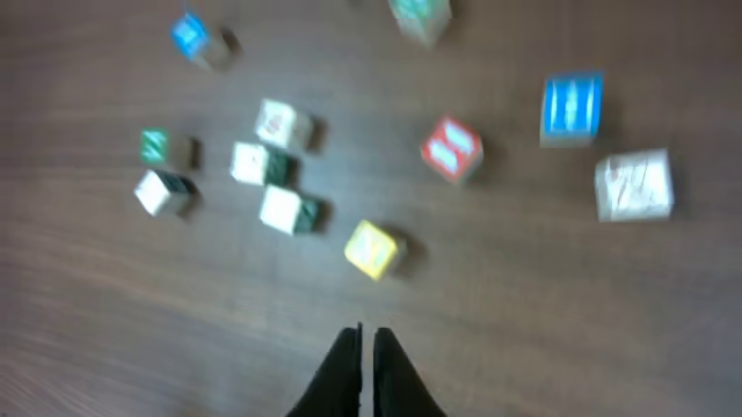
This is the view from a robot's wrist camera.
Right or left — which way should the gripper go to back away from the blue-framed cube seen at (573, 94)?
Left.
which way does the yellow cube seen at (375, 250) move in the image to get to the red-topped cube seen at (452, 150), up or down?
Up.
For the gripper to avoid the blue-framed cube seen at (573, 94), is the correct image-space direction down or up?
Down.
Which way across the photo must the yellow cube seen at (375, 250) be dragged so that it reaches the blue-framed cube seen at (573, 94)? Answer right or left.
Right.
